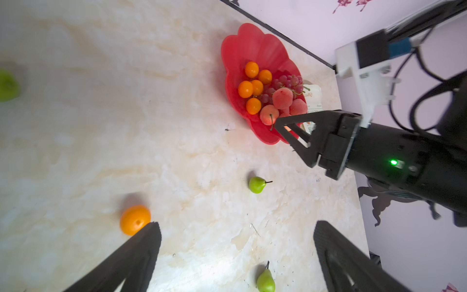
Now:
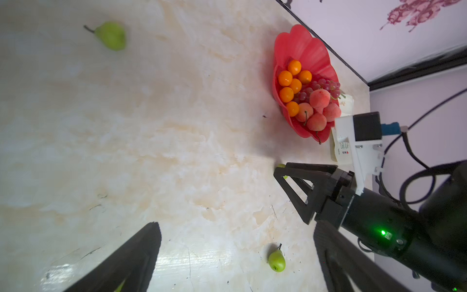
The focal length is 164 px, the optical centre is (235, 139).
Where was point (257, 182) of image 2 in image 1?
[230, 204]
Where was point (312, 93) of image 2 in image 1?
[274, 93]
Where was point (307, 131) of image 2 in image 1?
[275, 135]
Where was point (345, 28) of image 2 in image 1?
[299, 17]
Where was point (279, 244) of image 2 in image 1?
[267, 262]
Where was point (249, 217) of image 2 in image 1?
[227, 246]
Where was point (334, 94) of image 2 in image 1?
[297, 89]
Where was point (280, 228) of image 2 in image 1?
[265, 244]
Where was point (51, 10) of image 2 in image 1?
out of view
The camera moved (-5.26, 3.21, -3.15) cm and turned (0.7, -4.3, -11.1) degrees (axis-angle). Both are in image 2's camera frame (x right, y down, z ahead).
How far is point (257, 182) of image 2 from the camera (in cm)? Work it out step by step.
In image 1: (230, 204)
Lens distortion: small
Corrected for the turn = (230, 204) rotated by (-0.7, 4.3, 11.1) degrees = (230, 205)
Shift in x = 230 - 257 = -27 px
Pixels from centre = 230 - 235 = -5 px
Depth = (focal length × move right - pixels from centre × move ahead) / shift = (164 × (-5.26) - (-5) × (-3.15)) / (-27) = (-862.64 - 15.75) / (-27) = -878.39 / (-27) = 32.5 cm
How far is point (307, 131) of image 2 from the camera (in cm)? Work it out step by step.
In image 1: (275, 135)
Lens distortion: small
Corrected for the turn = (275, 135) rotated by (-0.7, 4.3, 11.1) degrees = (288, 146)
Shift in x = 288 - 307 = -19 px
Pixels from centre = 288 - 235 = 53 px
Depth = (focal length × move right - pixels from centre × move ahead) / shift = (164 × (-5.26) - 53 × (-3.15)) / (-19) = (-862.64 - (-166.95)) / (-19) = -695.69 / (-19) = 36.6 cm
